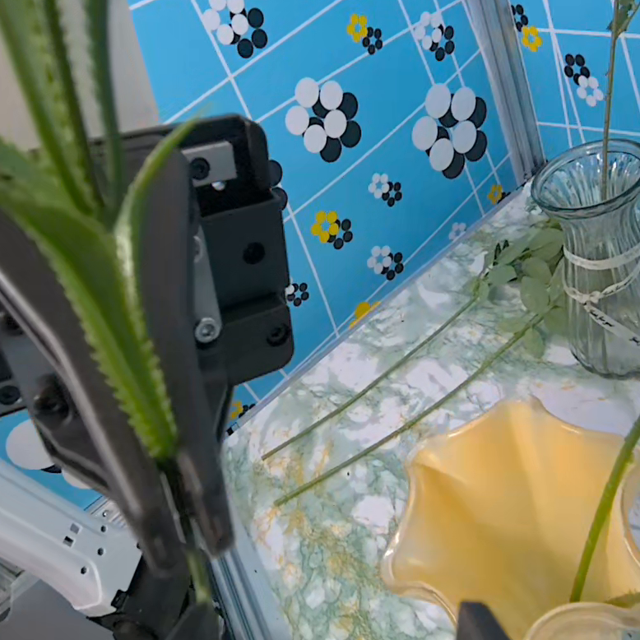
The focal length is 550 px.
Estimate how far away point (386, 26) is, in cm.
75.7
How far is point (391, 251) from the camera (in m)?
0.90
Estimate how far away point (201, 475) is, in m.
0.08
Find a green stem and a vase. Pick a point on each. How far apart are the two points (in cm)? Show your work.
Green stem: at (431, 336), depth ≈ 73.6 cm
Vase: at (617, 316), depth ≈ 52.5 cm
Offset in the image plane ≈ 13.5 cm
Depth offset = 73.6 - 52.5 = 21.1 cm
Straight-line distance = √(offset in the image plane² + depth offset²) = √(13.5² + 21.1²) = 25.0 cm
